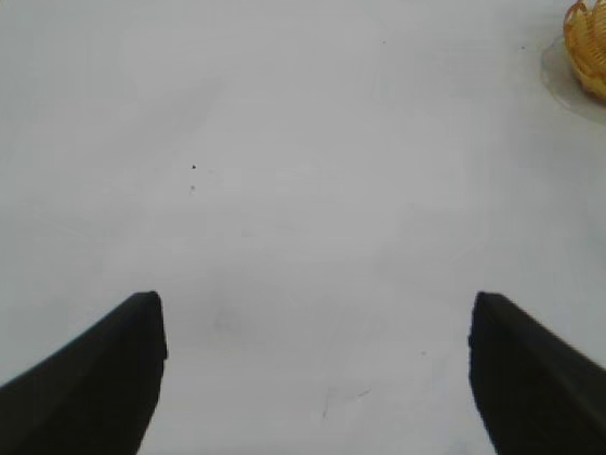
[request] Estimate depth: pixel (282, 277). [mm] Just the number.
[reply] 386
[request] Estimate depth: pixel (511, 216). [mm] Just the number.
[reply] 399
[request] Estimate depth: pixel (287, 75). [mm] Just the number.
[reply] 498
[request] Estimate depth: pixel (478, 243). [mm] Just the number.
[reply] 389
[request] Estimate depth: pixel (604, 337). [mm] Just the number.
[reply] 346
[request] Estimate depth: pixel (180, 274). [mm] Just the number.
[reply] 393
